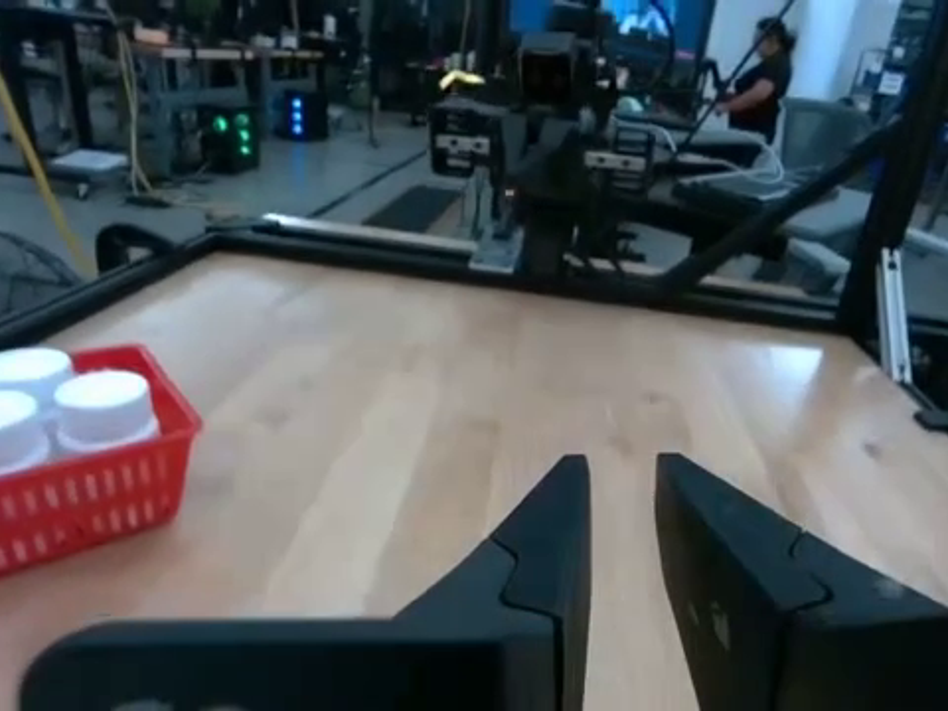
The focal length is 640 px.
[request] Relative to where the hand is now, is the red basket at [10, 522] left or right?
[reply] Left for the red basket at [10, 522].
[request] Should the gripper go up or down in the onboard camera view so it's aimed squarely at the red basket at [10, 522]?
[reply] Head down to aim at the red basket at [10, 522].
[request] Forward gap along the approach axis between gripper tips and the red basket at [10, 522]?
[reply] Approx. 13.6 centimetres.
